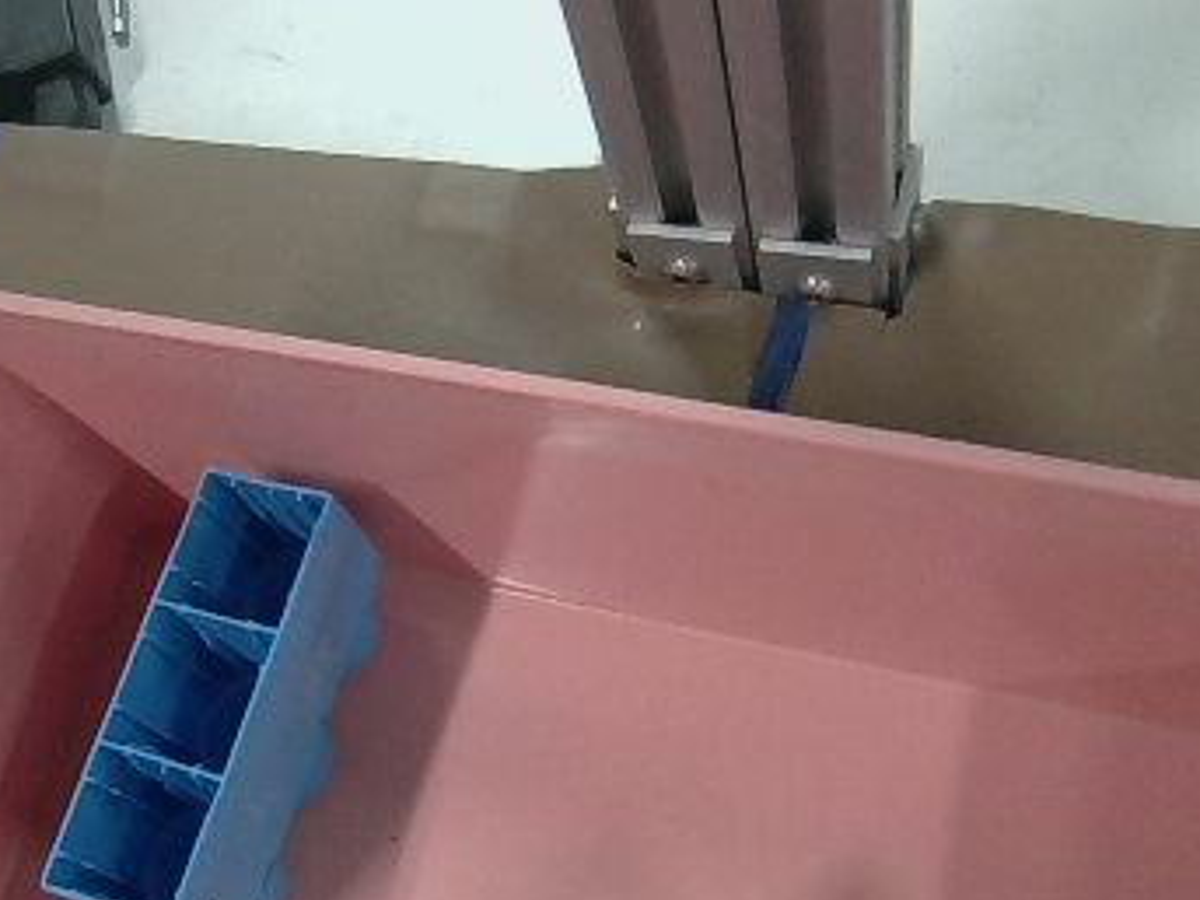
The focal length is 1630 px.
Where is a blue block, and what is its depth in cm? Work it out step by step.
Location: (271, 534)
Opposite edges: (122, 669), (331, 742)
Span in the image = √((331 − 122)² + (742 − 669)²) = 221 px
Actual span ≈ 5.0 cm
Depth = focal length × actual span ÷ span in the image = 1630 × 5.0 ÷ 221 = 36.9 cm
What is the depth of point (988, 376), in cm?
36.9
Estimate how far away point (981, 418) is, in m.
0.37
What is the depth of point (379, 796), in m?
0.38
